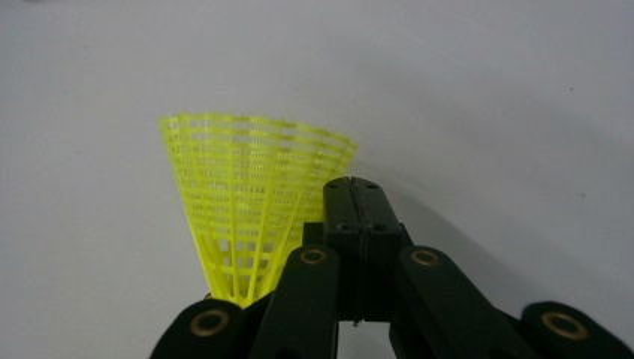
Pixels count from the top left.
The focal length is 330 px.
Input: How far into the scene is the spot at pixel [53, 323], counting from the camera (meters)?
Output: 0.137 m
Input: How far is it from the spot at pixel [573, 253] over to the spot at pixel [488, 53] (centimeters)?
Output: 8.7 cm
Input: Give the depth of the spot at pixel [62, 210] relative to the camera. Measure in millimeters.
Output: 157 mm
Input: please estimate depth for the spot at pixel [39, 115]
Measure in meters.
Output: 0.183 m
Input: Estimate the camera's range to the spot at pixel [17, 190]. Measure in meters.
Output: 0.167 m
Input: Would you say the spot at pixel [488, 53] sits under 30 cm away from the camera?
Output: yes
